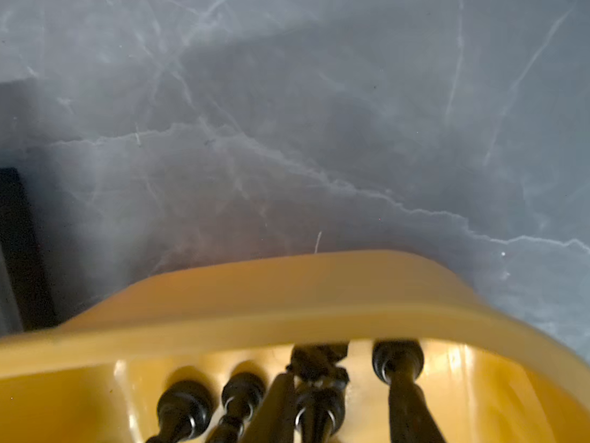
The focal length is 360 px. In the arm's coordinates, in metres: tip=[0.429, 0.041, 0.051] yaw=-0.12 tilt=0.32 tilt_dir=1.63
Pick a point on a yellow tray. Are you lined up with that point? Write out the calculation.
Yellow tray: pixel (15, 431)
Where the gripper would land: (343, 318)
Gap right in the picture: about -0.090 m
Gap up in the picture: about -0.015 m
Picture right, in the arm's axes = (cos(yaw), sin(yaw)) = (cos(-0.12), sin(-0.12)) = (0.993, -0.120)
Picture up, in the arm's axes = (-sin(yaw), cos(yaw)) = (0.120, 0.993)
Move = gap right * picture right + gap up * picture up = -0.090 * (0.993, -0.120) + (-0.015) * (0.120, 0.993) = (-0.091, -0.004) m
New position = tip + move = (0.429, 0.041) + (-0.091, -0.004) = (0.338, 0.037) m
Distance to move = sqrt((-0.091)^2 + (-0.004)^2) = 0.091 m
Lined up (within 0.02 m)? 0.091 >= 0.02, so no
